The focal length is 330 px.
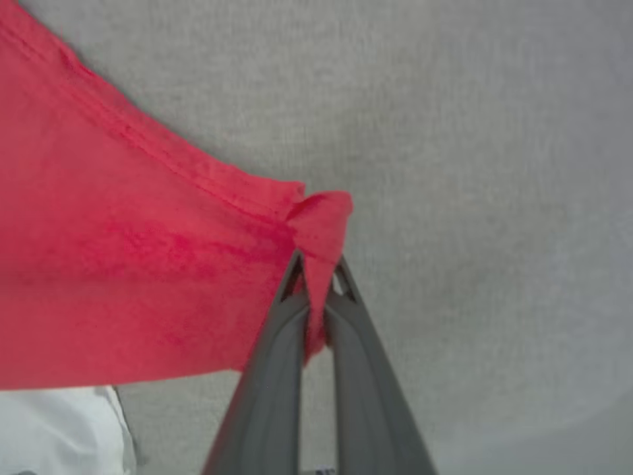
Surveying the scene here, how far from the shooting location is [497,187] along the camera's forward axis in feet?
0.616

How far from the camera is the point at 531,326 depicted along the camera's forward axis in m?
0.192

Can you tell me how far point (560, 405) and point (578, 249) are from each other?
0.331 ft

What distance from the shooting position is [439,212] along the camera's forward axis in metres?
0.185

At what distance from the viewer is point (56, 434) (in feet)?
0.606

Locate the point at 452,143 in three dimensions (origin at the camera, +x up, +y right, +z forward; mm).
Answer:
(54, 78, 184)

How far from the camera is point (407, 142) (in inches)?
7.14

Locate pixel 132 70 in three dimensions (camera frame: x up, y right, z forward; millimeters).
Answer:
(89, -98, 166)

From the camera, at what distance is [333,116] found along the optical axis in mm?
176

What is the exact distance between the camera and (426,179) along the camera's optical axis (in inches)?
7.24

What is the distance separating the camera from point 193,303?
173 mm

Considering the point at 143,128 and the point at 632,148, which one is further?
the point at 632,148

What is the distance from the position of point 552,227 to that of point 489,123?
7.3cm

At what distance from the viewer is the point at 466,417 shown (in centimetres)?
19.8

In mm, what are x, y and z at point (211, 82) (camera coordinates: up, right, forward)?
(83, -56, 169)

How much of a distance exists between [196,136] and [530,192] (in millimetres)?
195

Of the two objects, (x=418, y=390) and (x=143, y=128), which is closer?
(x=143, y=128)

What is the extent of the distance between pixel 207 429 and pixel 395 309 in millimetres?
136

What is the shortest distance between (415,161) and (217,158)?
0.110 metres
